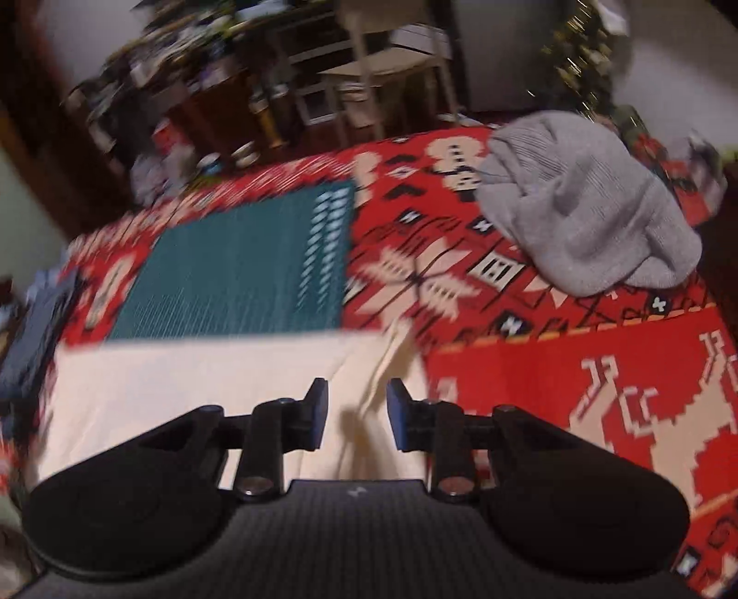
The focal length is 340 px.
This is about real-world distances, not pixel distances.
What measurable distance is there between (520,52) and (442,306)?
5.245ft

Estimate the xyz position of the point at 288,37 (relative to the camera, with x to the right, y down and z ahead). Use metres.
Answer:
(-0.368, -1.448, 1.425)

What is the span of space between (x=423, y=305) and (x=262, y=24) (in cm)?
161.3

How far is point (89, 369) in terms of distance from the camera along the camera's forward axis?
0.292m

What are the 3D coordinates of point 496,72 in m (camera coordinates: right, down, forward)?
(0.647, -1.067, 1.219)

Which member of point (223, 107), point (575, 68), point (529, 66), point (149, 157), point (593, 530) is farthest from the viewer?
point (149, 157)

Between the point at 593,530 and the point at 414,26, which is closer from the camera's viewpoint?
the point at 593,530

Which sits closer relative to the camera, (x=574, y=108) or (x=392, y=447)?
(x=392, y=447)

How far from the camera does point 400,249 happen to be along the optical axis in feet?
0.949

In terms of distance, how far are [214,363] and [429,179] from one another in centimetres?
27.8

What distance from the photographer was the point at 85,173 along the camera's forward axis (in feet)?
6.366

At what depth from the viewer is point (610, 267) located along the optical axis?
0.657 ft

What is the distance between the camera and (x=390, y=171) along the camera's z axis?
0.372 meters

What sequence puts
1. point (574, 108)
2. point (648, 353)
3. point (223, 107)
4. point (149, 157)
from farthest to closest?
point (149, 157) > point (223, 107) > point (574, 108) > point (648, 353)

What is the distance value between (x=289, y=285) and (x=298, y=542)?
266mm

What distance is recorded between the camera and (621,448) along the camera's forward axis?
142mm

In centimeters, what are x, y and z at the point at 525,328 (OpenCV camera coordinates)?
(11.4, 1.7, 21.1)

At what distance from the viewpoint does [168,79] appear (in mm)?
1382

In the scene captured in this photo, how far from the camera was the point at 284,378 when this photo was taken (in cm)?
22.4

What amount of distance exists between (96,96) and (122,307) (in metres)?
2.235

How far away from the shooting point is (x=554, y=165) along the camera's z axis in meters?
0.213

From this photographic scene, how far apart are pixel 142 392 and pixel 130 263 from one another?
10.44 inches
